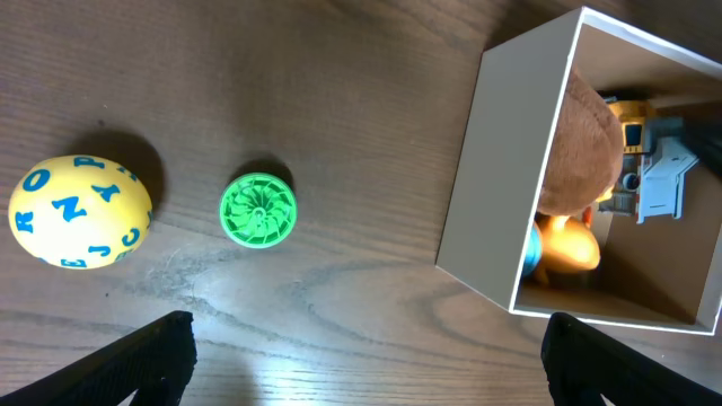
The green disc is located 17 centimetres from the end effector's fingertips.
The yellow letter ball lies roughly 17 centimetres from the fingertips.
